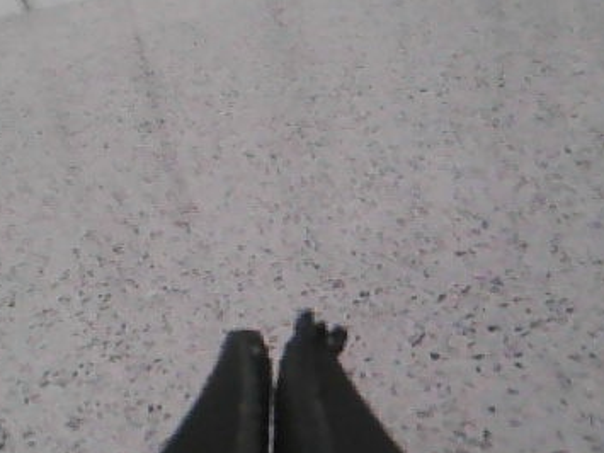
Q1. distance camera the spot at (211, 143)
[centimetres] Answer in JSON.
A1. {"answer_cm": 34.8}

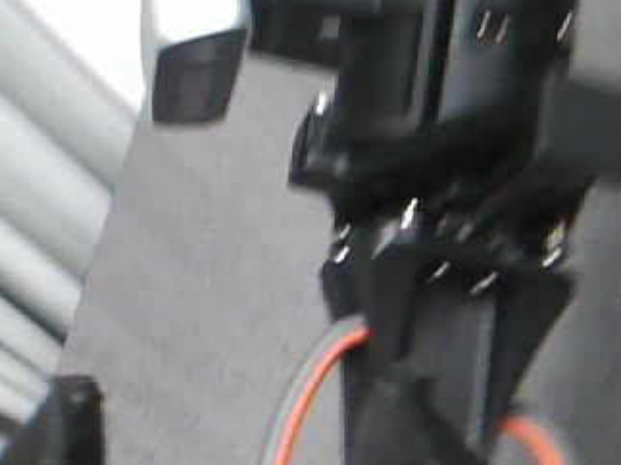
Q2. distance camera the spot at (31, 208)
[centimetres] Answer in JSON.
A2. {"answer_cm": 88.6}

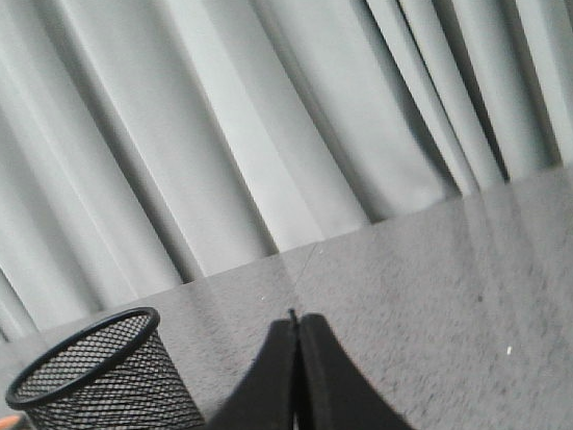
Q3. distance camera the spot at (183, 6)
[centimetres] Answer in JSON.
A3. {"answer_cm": 60.6}

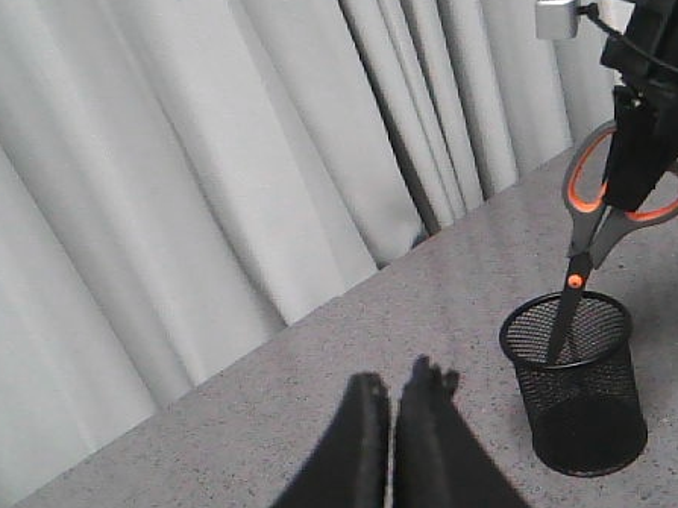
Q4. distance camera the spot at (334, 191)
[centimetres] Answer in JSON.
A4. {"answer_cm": 82.1}

